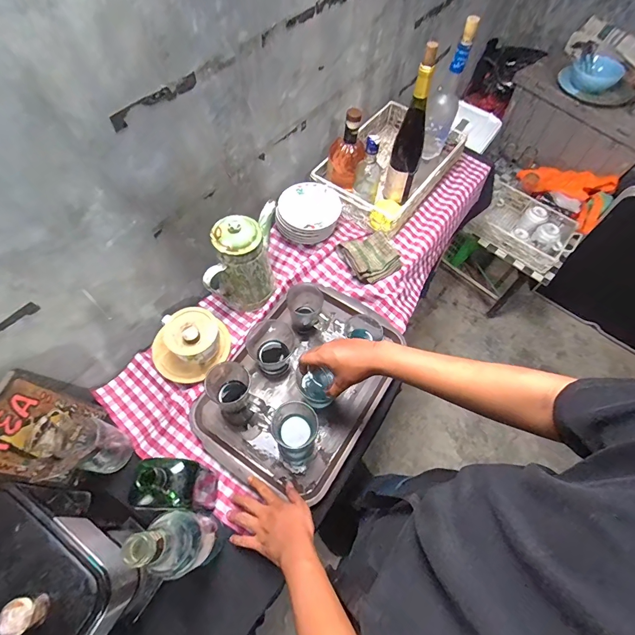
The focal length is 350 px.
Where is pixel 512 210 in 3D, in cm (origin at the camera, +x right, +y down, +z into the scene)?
(82.0, -45.2, 148.7)

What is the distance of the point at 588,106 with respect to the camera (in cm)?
138.2

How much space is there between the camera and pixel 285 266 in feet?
2.88

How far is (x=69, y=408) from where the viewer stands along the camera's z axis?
24.54 inches

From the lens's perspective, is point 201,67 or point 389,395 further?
point 389,395

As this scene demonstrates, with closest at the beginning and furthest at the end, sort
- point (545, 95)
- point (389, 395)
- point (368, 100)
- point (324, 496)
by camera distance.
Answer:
point (324, 496)
point (389, 395)
point (368, 100)
point (545, 95)

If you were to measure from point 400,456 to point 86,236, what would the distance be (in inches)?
49.56

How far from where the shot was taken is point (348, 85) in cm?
87.5

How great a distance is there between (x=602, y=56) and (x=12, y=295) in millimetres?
2024

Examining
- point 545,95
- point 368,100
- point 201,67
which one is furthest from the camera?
point 545,95

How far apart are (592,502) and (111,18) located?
647mm

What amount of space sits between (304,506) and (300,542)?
0.07 meters

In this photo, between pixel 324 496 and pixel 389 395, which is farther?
pixel 389 395

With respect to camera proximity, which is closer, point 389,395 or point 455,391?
point 455,391

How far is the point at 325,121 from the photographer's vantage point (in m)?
0.88

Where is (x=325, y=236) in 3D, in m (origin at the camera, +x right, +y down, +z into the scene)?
(0.020, -0.201, 0.881)

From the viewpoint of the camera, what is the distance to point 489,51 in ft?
5.25

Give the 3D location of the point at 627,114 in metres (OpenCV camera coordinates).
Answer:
(1.173, -0.769, 1.338)

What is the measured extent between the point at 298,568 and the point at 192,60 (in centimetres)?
72.4

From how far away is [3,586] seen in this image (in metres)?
0.36

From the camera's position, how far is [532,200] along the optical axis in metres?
1.45

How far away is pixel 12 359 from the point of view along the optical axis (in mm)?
546

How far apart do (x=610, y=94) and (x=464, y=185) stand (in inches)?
37.74
